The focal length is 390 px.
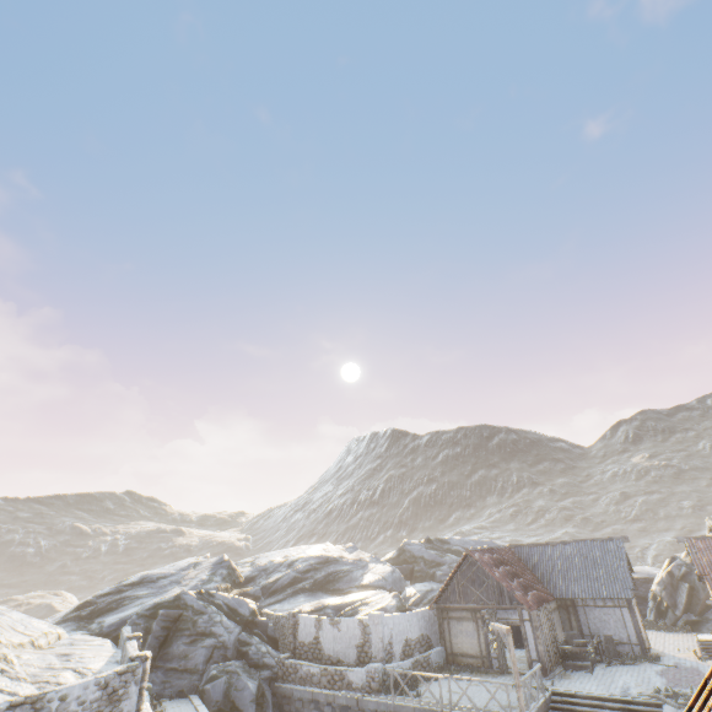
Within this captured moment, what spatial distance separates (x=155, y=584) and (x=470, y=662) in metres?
23.3

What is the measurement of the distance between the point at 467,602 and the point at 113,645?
2027 cm

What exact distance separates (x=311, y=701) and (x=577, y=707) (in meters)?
12.8

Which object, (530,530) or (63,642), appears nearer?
(63,642)

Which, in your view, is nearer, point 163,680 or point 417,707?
point 417,707

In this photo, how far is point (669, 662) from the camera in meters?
20.7

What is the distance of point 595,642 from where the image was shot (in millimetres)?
21646

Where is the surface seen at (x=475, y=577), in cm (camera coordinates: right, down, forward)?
(714, 1321, 2311)

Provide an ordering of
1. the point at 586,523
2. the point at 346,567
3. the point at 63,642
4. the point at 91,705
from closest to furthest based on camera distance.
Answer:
the point at 91,705 → the point at 63,642 → the point at 346,567 → the point at 586,523

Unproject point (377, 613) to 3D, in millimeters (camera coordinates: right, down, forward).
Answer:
(1240, 14029, 21405)

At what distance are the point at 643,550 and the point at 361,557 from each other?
48.3m

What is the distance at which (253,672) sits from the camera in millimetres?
22427

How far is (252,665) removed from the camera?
74.4 feet

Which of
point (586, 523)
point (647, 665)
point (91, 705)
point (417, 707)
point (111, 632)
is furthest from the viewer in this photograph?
point (586, 523)

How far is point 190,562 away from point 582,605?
96.4 feet

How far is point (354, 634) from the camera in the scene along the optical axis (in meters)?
21.7

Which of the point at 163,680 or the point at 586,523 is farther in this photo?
the point at 586,523

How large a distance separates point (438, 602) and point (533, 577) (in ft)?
22.0

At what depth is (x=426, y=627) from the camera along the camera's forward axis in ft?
76.6

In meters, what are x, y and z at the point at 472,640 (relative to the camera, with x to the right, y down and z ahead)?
(6.69, 16.33, 22.39)

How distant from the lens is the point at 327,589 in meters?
33.8

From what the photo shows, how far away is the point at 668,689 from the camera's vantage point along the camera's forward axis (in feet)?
54.8

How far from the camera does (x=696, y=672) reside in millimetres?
18900
